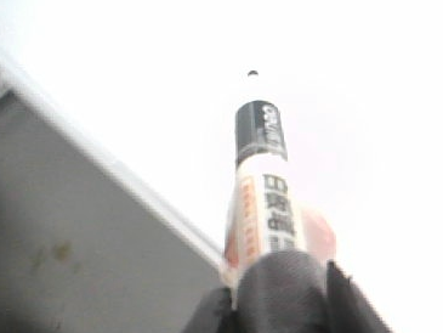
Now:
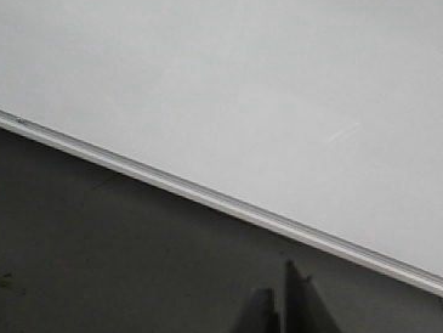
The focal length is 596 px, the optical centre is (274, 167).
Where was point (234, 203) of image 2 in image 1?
hidden
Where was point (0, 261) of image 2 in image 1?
[62, 232]
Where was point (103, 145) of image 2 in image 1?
[189, 221]
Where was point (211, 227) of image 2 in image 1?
hidden
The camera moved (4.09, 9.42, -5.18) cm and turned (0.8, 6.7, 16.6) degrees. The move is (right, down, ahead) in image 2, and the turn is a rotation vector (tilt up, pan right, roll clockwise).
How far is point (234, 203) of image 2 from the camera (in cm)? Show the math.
In image 1: hidden, so can't triangulate
Estimated depth ≈ 50.1 cm
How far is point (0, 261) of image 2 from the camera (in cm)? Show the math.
In image 1: (62, 232)
Lens distortion: small
Without the rotation = (62, 232) rotated by (-0.8, -6.7, -16.6) degrees = (11, 315)
Parallax in y = 315 − 261 = 54 px
Pixels from centre = 315 − 167 = 148 px
Depth = (focal length × move down − pixels from centre × move ahead) / parallax = (596 × 9.42 − 148 × (-5.18)) / 54 = (5614.32 − (-766.64)) / 54 = 6380.96 / 54 = 118.2 cm
